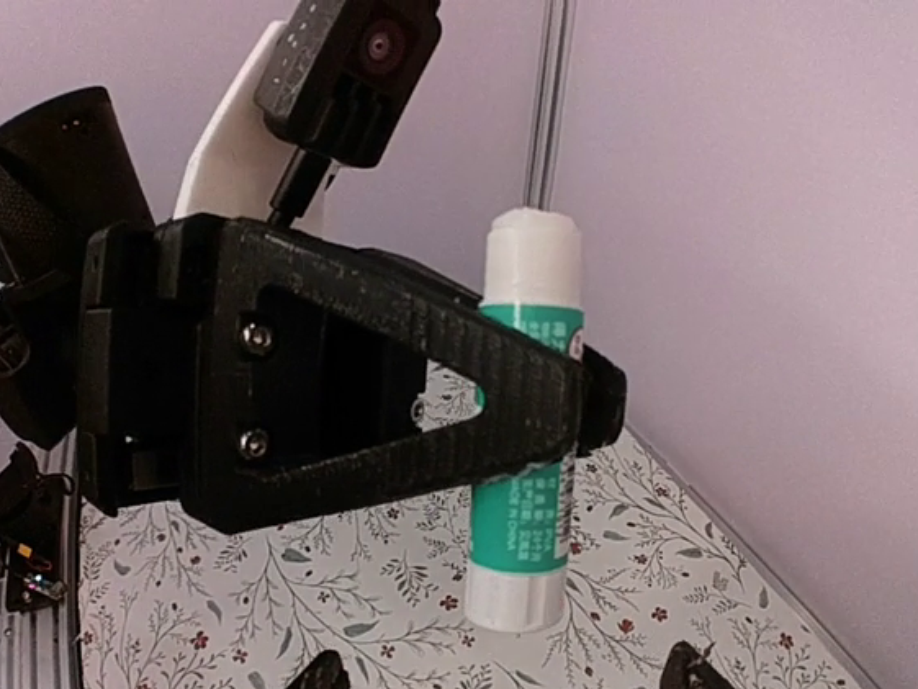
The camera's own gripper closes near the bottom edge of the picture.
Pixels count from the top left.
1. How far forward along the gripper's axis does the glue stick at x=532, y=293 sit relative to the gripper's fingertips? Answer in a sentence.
In the gripper's forward direction, the gap from the tips to the glue stick at x=532, y=293 measures 1.1 inches.
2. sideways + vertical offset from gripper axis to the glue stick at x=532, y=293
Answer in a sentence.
To line the gripper up with the glue stick at x=532, y=293 in its own frame, it should move 0.2 inches right and 2.4 inches up.
